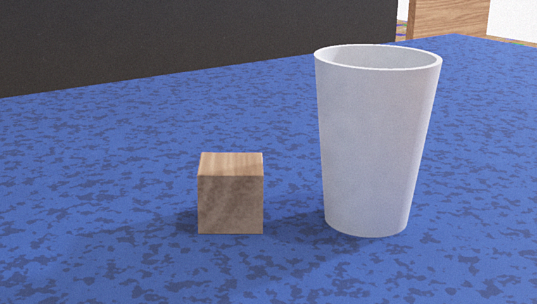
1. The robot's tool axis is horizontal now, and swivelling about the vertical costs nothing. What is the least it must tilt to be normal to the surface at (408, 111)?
6°
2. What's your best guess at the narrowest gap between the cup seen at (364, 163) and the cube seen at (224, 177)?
0.036 meters
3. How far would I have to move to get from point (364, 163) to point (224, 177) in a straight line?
0.081 meters
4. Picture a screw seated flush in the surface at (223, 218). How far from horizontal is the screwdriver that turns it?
0°
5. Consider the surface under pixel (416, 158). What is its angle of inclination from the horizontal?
83°
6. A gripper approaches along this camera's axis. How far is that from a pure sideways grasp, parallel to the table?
20°
